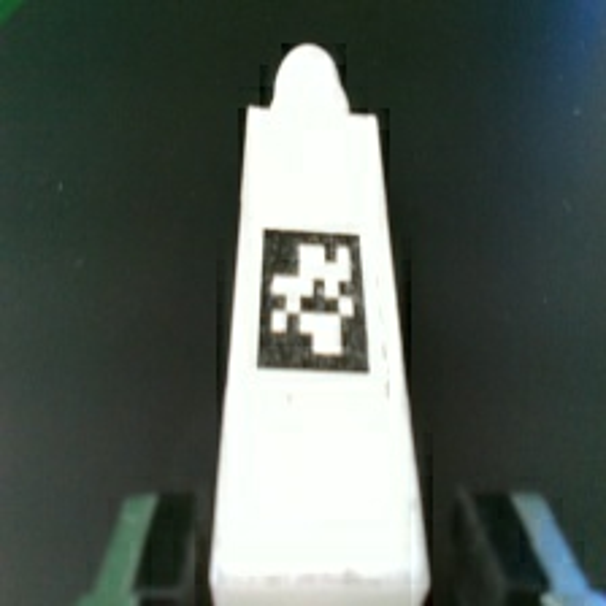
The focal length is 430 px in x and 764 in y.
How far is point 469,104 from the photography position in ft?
0.528

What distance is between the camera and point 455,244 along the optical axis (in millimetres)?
131

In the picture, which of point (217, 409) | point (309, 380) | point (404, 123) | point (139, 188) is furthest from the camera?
point (404, 123)

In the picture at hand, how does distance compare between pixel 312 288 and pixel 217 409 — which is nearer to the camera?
pixel 312 288

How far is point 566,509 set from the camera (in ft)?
0.324

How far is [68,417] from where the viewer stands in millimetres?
101

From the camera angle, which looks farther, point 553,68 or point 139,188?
point 553,68

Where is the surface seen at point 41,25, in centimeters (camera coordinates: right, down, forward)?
(-10.4, -6.0, 16.8)

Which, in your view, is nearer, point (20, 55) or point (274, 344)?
point (274, 344)

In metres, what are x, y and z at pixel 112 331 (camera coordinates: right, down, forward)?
(-0.051, 0.005, 0.112)

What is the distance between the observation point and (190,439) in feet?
0.330

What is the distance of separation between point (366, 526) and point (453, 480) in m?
0.044

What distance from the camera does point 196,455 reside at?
99 mm

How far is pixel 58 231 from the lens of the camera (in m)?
0.125

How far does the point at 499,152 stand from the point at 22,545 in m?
0.152

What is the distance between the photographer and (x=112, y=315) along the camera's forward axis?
0.114 meters

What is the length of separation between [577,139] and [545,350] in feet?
0.215

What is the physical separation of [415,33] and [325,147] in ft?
0.323

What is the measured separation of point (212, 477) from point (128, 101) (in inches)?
3.62

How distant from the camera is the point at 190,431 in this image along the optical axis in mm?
101

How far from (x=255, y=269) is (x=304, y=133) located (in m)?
0.028

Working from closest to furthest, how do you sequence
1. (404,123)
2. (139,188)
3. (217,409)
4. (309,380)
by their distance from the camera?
(309,380) < (217,409) < (139,188) < (404,123)

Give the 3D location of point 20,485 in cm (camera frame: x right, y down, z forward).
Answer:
(-6.3, 2.3, 9.4)
